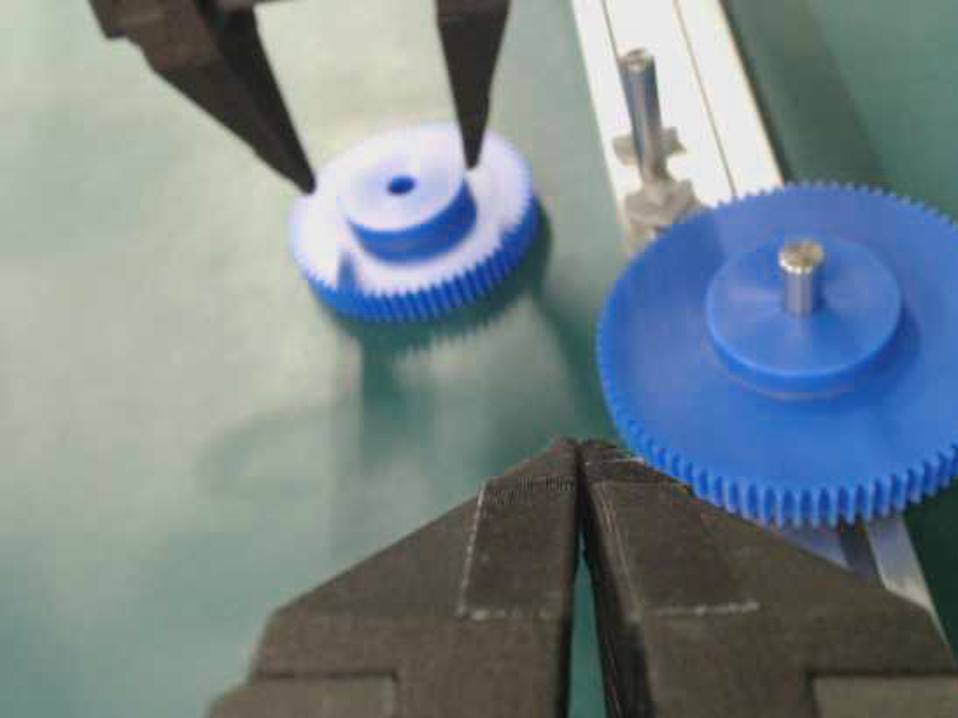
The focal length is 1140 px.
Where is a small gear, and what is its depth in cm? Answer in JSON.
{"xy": [403, 235], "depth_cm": 47.4}
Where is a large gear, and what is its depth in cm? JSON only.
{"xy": [838, 412], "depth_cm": 33.6}
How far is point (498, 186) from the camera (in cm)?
49.8
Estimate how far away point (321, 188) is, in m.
0.52
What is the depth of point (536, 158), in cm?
52.9
